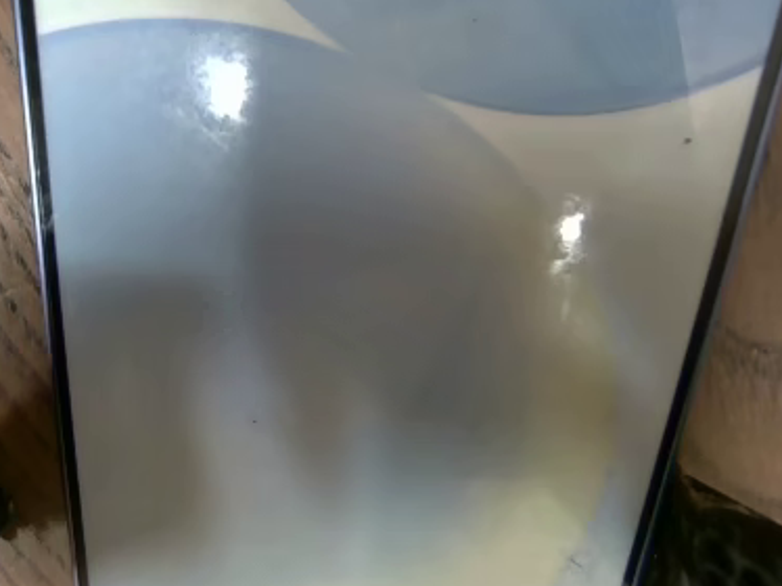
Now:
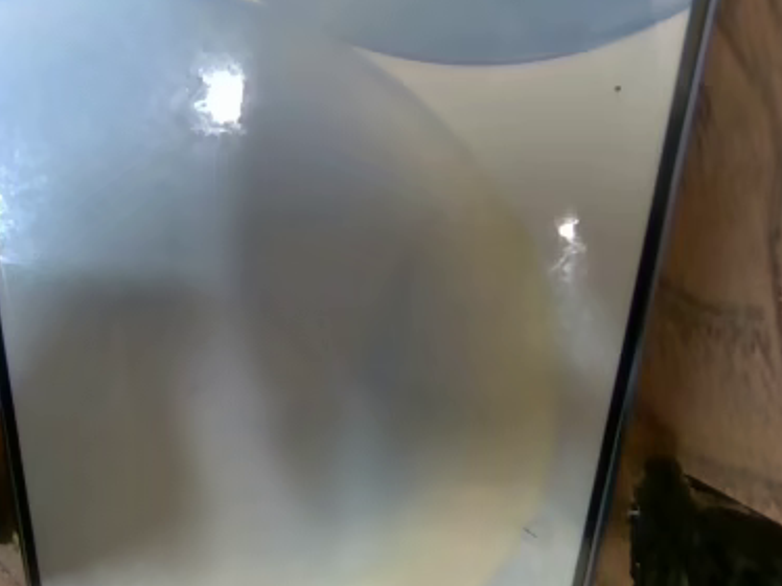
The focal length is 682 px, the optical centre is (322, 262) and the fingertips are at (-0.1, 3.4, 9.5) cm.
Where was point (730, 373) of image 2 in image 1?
[774, 410]
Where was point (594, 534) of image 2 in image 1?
[637, 566]
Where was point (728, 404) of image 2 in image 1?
[770, 440]
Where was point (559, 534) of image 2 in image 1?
[602, 565]
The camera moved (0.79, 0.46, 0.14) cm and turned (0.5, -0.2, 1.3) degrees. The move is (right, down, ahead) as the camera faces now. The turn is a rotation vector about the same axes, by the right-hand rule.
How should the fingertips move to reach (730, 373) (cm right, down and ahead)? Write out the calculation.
In image 1: (774, 410)
Lens distortion: small
With the camera's turn undone = (774, 410) rotated by (-0.5, 0.2, -1.3) degrees = (782, 406)
Disparity in x = 782 − 730 = 52 px
Pixels from centre = 782 − 322 = 460 px
Depth = (focal length × move right − pixels from centre × move ahead) ÷ disparity = (682 × 0.79 − 460 × 0.14) ÷ 52 = (538.78 − 64.4) ÷ 52 = 474.38 ÷ 52 = 9.1 cm
Right of the camera = (x − centre x) × depth ÷ focal length = (730 − 322) × 9.1 ÷ 682 = 5.4 cm
Down from the camera = (y − centre y) × depth ÷ focal length = (373 − 262) × 9.1 ÷ 682 = 1.5 cm
From the fingertips = (right, down, depth) − fingertips = (5.4, 1.5, 9.1) − (-0.1, 3.4, 9.5) = (5.5, -1.9, -0.4) cm
Between the fingers? no
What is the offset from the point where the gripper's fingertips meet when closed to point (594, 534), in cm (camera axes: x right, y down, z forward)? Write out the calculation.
In image 1: (637, 566)
Lens distortion: small
With the camera's turn undone = (637, 566) rotated by (-0.5, 0.2, -1.3) degrees = (648, 566)
Disparity in x = 648 − 594 = 54 px
Pixels from centre = 648 − 322 = 326 px
Depth = (focal length × move right − pixels from centre × move ahead) ÷ disparity = (682 × 0.79 − 326 × 0.14) ÷ 54 = (538.78 − 45.64) ÷ 54 = 493.14 ÷ 54 = 9.1 cm
Right of the camera = (x − centre x) × depth ÷ focal length = (594 − 322) × 9.1 ÷ 682 = 3.6 cm
Down from the camera = (y − centre y) × depth ÷ focal length = (534 − 262) × 9.1 ÷ 682 = 3.6 cm
From the fingertips = (right, down, depth) − fingertips = (3.6, 3.6, 9.1) − (-0.1, 3.4, 9.5) = (3.7, 0.2, -0.4) cm
Between the fingers? maybe
